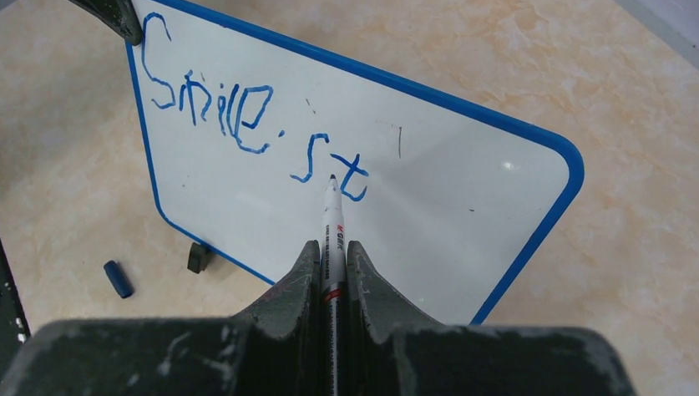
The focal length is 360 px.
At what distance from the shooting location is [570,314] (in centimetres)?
31.1

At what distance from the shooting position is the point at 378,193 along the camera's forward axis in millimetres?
231

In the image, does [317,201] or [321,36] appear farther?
[321,36]

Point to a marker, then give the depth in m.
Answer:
[331, 236], 0.140 m

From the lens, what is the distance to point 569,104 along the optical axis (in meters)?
0.358

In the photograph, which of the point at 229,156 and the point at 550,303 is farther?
the point at 550,303

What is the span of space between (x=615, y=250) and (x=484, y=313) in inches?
6.75

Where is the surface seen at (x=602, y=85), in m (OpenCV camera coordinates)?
(0.252, -0.112, 0.358)

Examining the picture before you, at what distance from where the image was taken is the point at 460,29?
39.7cm

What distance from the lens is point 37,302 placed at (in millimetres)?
380

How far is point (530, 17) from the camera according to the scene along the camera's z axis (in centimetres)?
38.9

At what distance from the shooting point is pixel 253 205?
11.43 inches

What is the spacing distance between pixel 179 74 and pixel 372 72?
14.8 cm

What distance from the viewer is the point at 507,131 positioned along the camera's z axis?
17.9cm

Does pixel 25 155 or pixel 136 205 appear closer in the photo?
pixel 136 205

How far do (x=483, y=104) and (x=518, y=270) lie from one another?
21.5 centimetres

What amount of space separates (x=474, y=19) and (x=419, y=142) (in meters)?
0.275

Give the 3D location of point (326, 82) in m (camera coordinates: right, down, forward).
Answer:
(-0.013, -0.068, 0.211)
